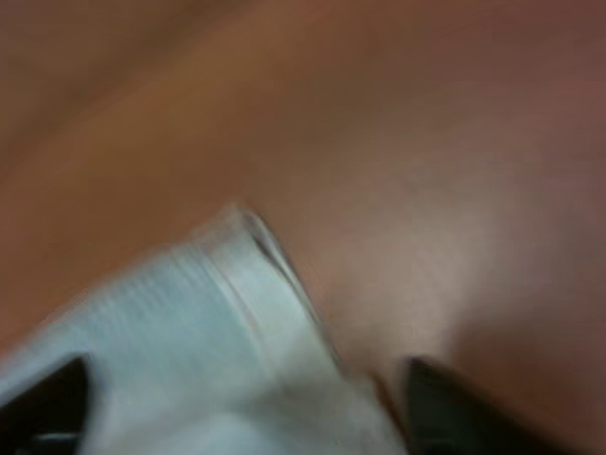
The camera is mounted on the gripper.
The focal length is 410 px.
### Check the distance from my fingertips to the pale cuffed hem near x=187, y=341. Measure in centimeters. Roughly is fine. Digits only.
15

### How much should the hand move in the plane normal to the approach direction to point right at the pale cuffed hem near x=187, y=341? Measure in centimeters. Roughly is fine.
left by 3, down by 9

